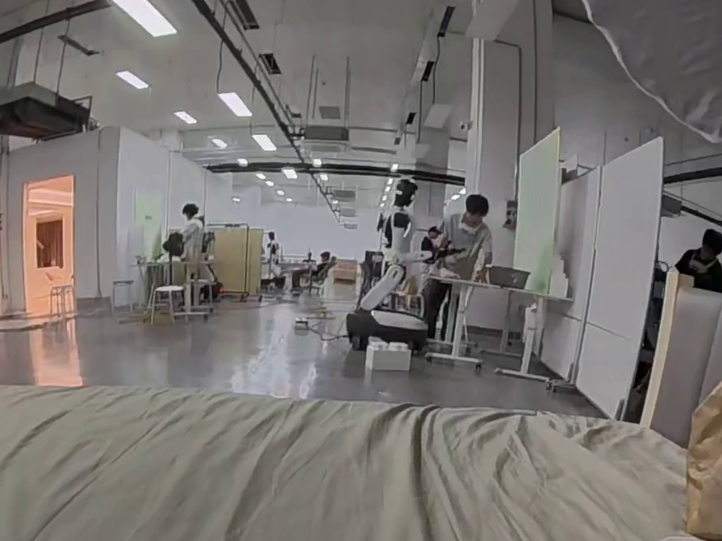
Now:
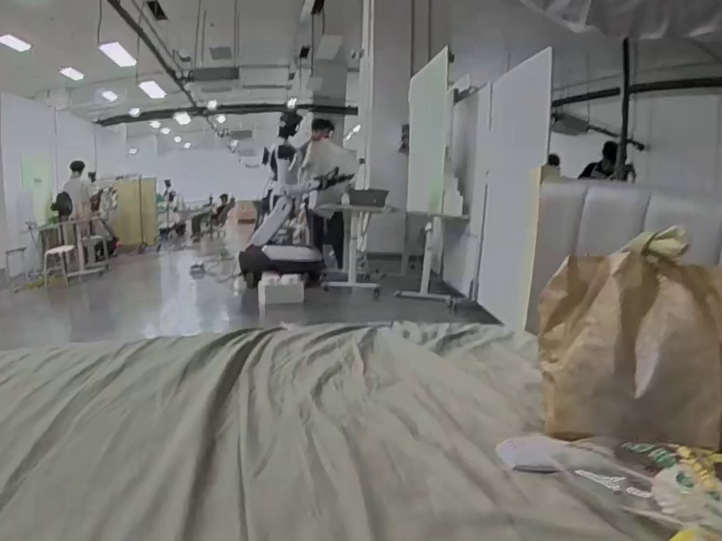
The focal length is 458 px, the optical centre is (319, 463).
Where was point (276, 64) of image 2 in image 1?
[383, 127]
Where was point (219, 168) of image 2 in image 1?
[319, 225]
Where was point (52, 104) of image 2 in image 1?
[165, 144]
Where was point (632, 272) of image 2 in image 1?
out of view
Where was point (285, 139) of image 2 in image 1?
[401, 208]
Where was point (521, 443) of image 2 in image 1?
[675, 540]
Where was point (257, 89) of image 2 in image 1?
[363, 152]
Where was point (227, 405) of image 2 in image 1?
[423, 481]
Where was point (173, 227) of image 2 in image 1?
[274, 279]
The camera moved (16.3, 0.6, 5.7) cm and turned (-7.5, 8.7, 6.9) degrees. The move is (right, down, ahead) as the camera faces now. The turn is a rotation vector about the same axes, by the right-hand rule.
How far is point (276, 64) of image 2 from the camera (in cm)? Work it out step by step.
Same point in image 1: (383, 127)
Lens distortion: too large to triangulate
Depth by eye ≈ 515.9 cm
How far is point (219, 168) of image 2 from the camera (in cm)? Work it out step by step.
Same point in image 1: (319, 225)
Lens distortion: too large to triangulate
Depth by eye ≈ 576.4 cm
